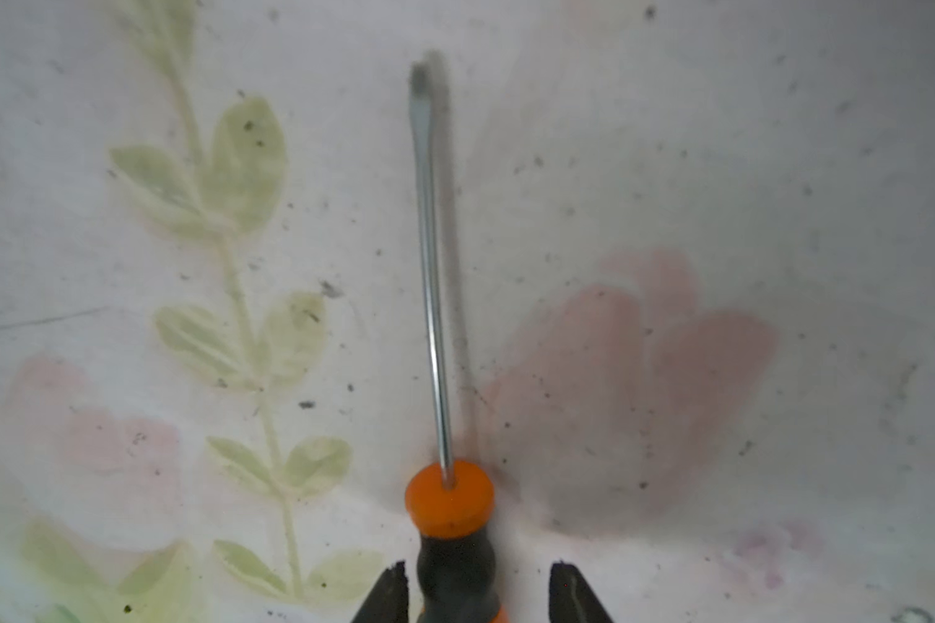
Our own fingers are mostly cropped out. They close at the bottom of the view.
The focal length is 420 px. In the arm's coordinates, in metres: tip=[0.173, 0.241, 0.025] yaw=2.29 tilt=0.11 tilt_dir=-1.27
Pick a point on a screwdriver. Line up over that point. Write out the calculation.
Screwdriver: pixel (447, 498)
Spot straight below the gripper: (477, 590)
Offset right in the image ≈ -0.006 m
Offset up in the image ≈ 0.022 m
Image right, in the arm's axes = (cos(yaw), sin(yaw)) = (cos(2.29), sin(2.29)) = (-0.659, 0.752)
Image up, in the arm's axes = (-sin(yaw), cos(yaw)) = (-0.752, -0.659)
Move = offset right × image right + offset up × image up = -0.006 × (-0.659, 0.752) + 0.022 × (-0.752, -0.659) = (-0.013, -0.019) m
New position = tip + move = (0.173, 0.241) + (-0.013, -0.019) = (0.160, 0.222) m
Length of the move = √((-0.013)² + (-0.019)²) = 0.023 m
Already lined up (within 0.02 m)? 0.023 ≥ 0.02, so no
